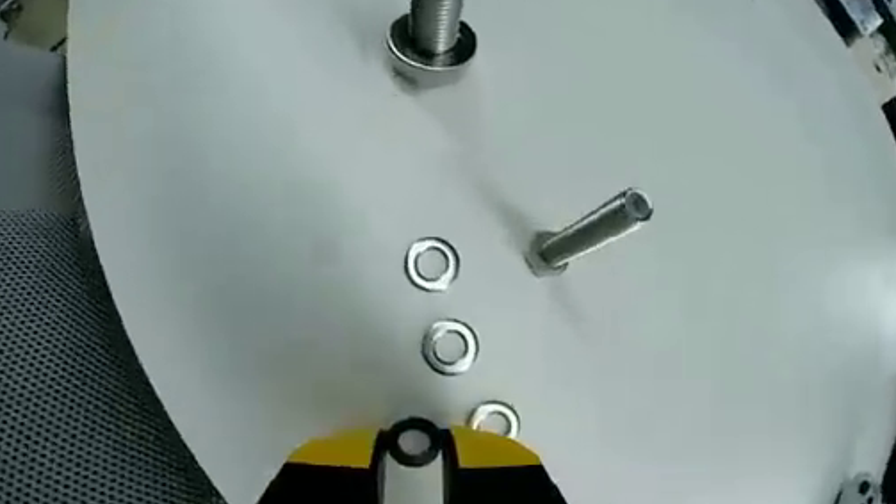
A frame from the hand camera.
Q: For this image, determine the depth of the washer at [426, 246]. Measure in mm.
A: Approximately 136 mm
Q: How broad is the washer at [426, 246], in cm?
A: Approximately 1.9 cm
